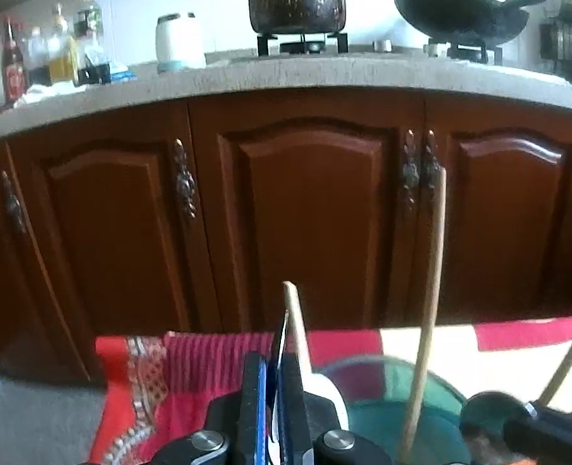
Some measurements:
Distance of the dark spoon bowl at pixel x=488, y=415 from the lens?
13.8 cm
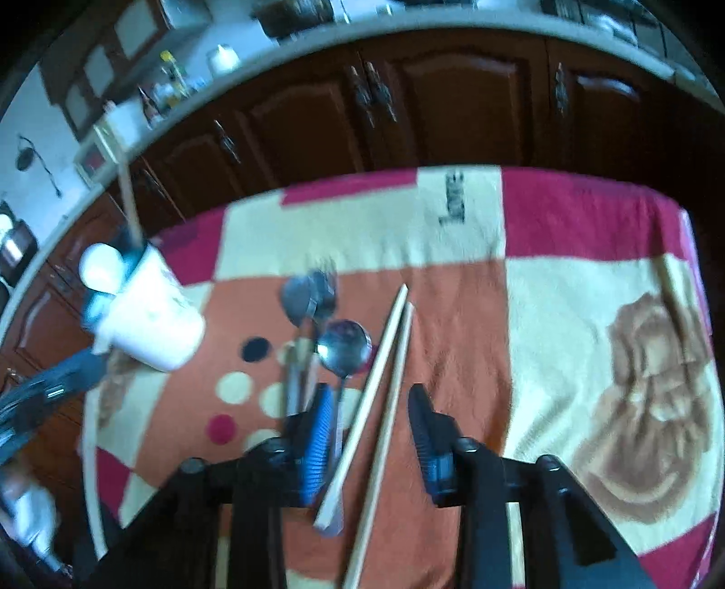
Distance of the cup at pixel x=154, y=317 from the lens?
21.6 cm
